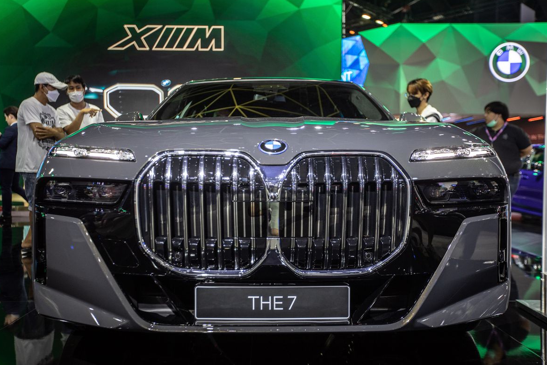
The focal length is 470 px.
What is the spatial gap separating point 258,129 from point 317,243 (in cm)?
55

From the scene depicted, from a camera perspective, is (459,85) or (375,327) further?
(459,85)

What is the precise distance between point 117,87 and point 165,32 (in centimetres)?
105

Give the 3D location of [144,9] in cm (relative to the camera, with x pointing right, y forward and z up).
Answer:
(-186, 675, 249)

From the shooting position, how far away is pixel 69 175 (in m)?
1.90

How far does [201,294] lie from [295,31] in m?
5.76

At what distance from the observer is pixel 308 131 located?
2.00 metres

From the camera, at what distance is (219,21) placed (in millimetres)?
6805

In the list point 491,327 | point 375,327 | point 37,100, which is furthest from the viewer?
point 37,100

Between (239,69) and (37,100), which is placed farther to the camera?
(239,69)

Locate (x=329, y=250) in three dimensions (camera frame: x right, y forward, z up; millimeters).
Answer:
(221, 1835, -267)

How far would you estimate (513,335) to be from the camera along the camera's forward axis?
8.76 feet

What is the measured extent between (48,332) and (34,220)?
3.32ft

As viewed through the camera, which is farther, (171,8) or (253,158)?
(171,8)

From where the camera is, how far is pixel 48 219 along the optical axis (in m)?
1.91

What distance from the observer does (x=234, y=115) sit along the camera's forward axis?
319cm

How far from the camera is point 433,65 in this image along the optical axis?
10911mm

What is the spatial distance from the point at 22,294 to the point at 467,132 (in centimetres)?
320

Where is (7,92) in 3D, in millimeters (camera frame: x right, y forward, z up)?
(-3995, 7051, 1353)

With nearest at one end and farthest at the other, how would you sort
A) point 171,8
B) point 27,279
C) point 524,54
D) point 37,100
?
1. point 27,279
2. point 37,100
3. point 171,8
4. point 524,54

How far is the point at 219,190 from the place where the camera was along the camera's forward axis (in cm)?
182

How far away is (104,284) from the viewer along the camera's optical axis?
1.84m

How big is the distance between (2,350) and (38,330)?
310 mm
